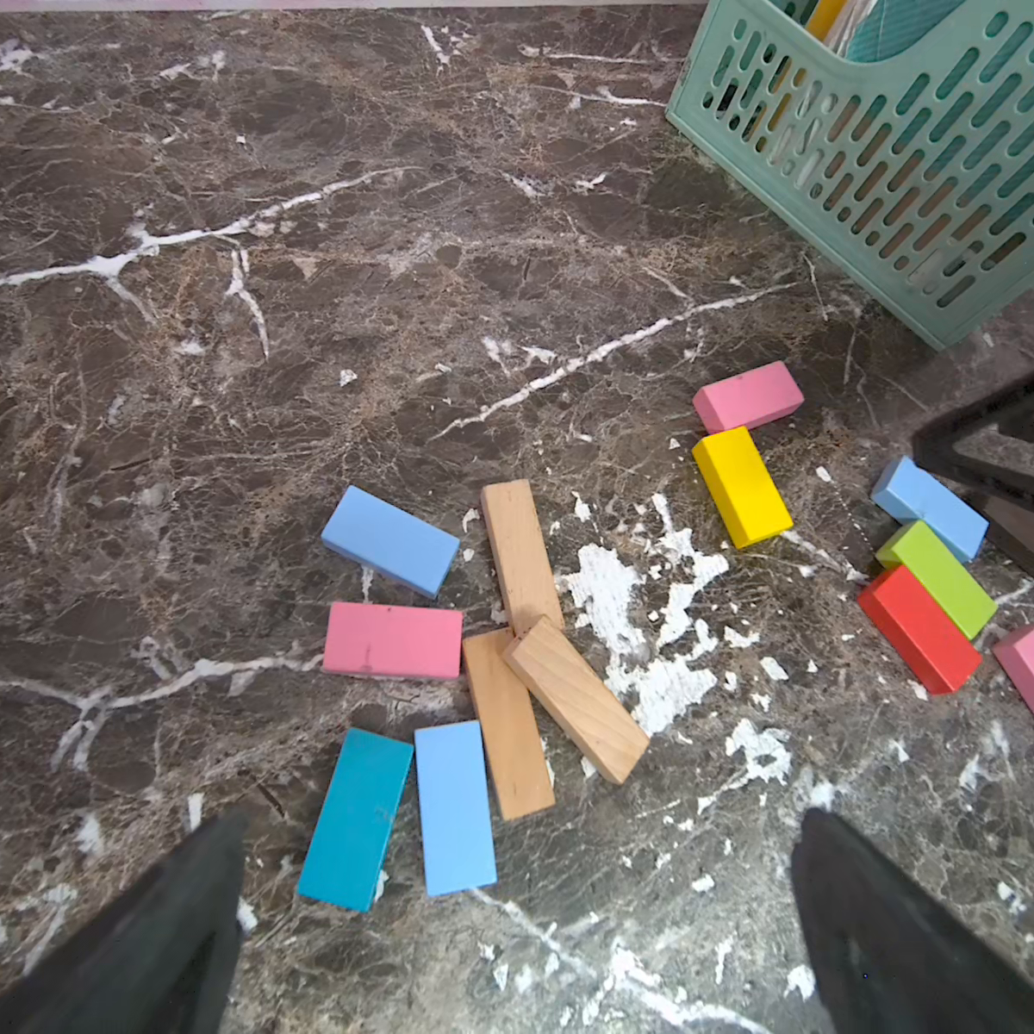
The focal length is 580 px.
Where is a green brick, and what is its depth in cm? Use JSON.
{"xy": [916, 551], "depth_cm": 32.3}
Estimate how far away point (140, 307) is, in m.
0.314
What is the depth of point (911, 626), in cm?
30.7
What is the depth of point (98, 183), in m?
0.336
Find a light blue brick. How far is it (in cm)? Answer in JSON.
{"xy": [370, 532], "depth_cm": 27.9}
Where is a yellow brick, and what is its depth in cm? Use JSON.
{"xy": [750, 504], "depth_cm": 31.5}
